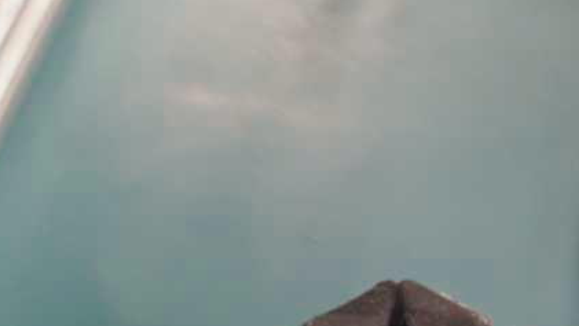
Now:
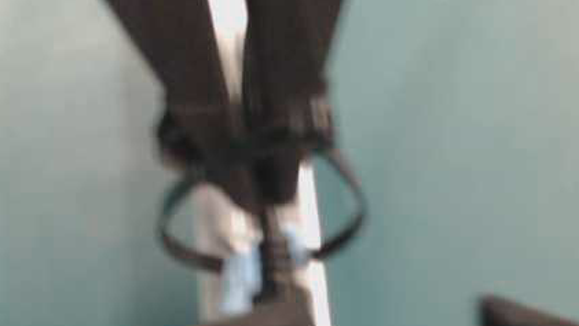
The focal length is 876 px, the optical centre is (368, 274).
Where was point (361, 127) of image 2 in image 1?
out of view
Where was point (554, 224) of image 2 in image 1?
out of view
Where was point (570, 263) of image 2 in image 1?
out of view
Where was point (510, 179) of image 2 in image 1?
out of view
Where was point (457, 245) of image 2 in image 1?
out of view
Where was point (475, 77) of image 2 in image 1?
out of view
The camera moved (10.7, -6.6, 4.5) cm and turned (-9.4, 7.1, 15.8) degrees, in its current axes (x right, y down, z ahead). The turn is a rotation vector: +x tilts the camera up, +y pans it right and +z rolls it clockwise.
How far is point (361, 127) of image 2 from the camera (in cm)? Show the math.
Match in image 1: out of view, so can't triangulate
Estimated depth ≈ 26.1 cm
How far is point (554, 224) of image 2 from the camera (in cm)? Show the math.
Match in image 1: out of view, so can't triangulate
Estimated depth ≈ 25.4 cm
